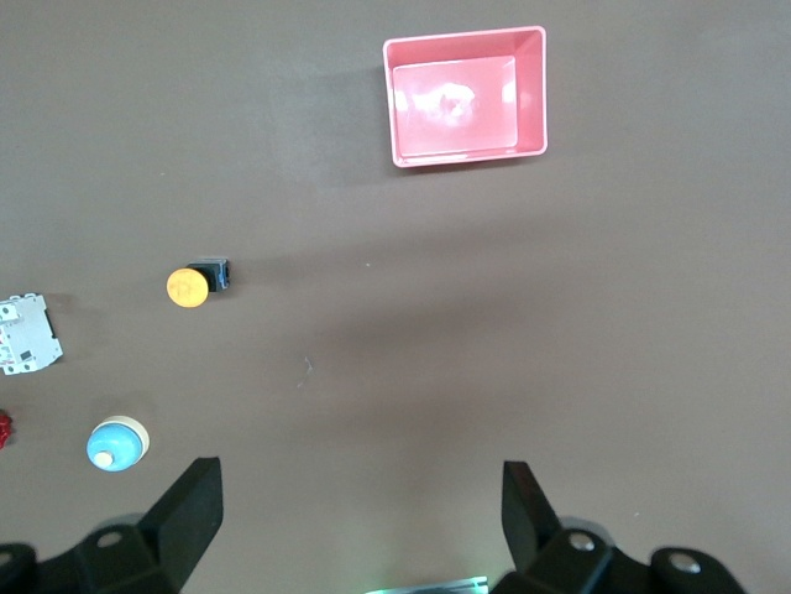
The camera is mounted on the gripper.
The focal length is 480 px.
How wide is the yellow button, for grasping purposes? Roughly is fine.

around 0.04 metres

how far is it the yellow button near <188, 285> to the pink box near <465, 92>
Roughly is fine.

around 0.34 metres

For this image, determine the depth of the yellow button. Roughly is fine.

around 0.46 metres

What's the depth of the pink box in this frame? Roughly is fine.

around 0.49 metres

